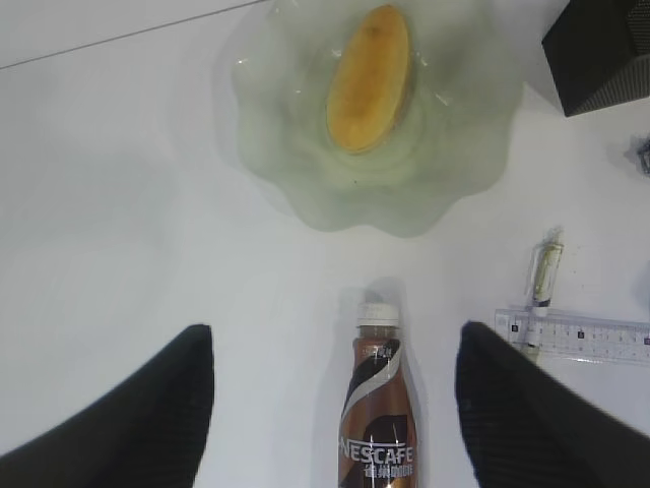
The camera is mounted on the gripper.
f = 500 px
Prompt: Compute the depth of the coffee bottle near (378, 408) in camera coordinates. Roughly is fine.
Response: 353 mm

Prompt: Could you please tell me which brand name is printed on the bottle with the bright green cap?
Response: The cap is white; the brand is Nescafe.

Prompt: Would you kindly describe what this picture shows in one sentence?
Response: Two dark gripper fingers reach over a white table holding a brown Nescafe bottle, a pale green scalloped dish with an oblong bread-like item in it, a clear ruler lying across a slim pen-like object, and a black box-shaped object at the top right.

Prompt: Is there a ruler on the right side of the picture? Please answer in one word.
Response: Yes

